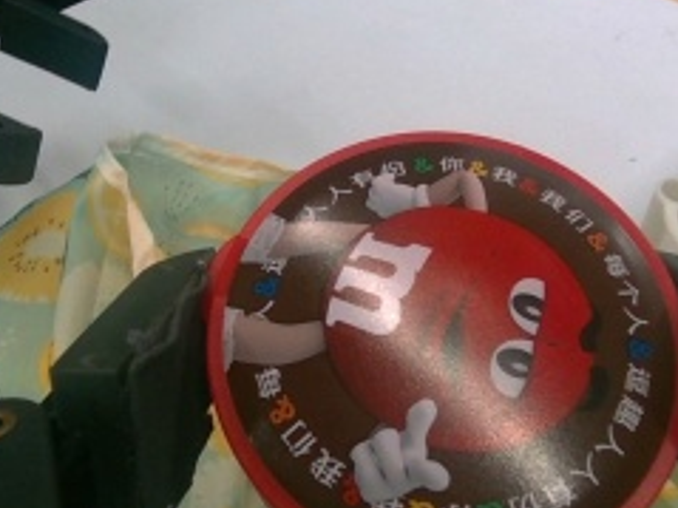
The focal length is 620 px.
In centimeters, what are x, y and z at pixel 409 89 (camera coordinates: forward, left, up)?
(33.8, -4.0, 9.1)

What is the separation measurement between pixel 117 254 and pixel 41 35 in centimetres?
10.2

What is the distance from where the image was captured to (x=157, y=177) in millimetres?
246

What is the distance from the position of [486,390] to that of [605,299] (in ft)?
0.069

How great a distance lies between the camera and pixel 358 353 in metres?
0.079

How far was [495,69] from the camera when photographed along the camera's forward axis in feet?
1.116

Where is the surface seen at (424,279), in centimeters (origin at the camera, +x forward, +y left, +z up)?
(8.3, -1.2, -0.3)

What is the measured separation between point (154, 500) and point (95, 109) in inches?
12.94

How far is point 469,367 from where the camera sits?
0.077 metres

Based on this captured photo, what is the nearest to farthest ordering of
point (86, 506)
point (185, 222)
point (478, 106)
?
point (86, 506), point (185, 222), point (478, 106)

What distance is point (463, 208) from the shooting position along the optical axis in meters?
0.087

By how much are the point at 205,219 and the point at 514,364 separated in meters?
0.188

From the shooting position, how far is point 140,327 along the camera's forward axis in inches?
2.96

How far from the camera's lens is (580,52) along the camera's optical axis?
0.340m

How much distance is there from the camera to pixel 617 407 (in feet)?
0.246

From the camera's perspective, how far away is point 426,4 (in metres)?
0.388

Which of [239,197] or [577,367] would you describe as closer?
[577,367]

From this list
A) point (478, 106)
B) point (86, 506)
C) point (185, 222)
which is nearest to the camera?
point (86, 506)

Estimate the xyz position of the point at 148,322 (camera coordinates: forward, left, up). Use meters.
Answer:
(0.076, 0.023, -0.008)

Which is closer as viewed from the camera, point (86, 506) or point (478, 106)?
point (86, 506)

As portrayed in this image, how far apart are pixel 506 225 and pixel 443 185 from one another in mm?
11

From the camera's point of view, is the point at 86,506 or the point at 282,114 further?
the point at 282,114

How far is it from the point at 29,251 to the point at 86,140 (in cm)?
13.4
